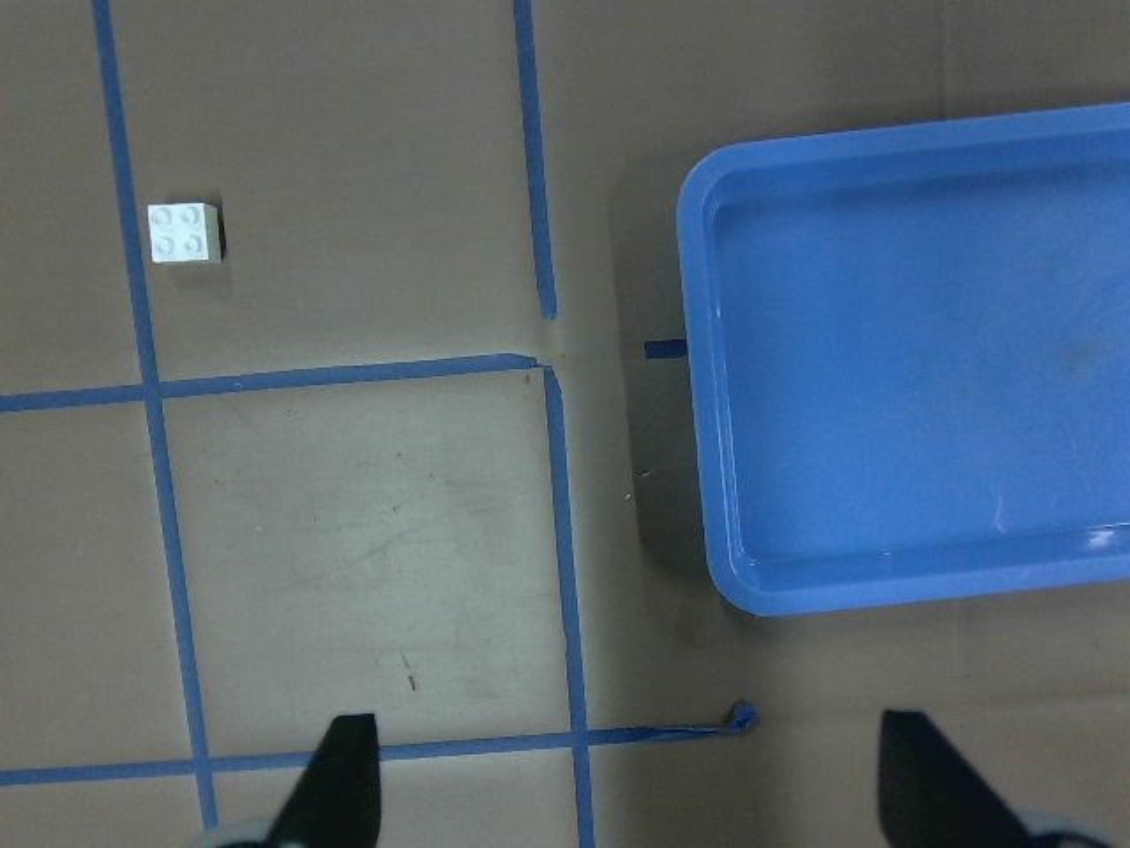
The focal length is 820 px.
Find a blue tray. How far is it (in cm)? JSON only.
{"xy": [908, 292], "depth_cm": 48.7}
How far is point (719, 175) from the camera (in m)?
0.452
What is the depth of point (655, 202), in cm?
48.4
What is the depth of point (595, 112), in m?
0.479
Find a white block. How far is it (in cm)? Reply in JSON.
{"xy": [182, 228], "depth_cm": 47.1}
